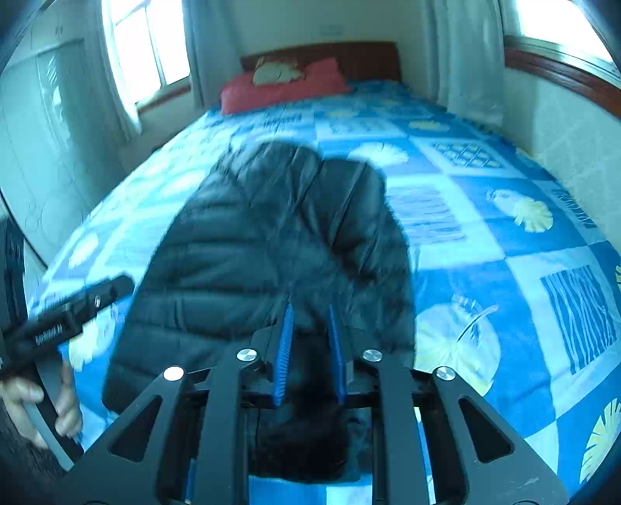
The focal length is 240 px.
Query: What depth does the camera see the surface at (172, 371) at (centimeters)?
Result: Roughly 6.1 cm
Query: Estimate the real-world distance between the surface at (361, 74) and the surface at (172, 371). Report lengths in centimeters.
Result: Roughly 187.0 cm
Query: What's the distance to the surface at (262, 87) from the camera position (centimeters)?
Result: Roughly 119.2 cm
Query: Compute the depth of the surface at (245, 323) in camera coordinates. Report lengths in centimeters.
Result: Roughly 13.5 cm
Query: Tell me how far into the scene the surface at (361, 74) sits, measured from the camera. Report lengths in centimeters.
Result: Roughly 133.9 cm
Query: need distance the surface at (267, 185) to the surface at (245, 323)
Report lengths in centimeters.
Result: Roughly 12.2 cm
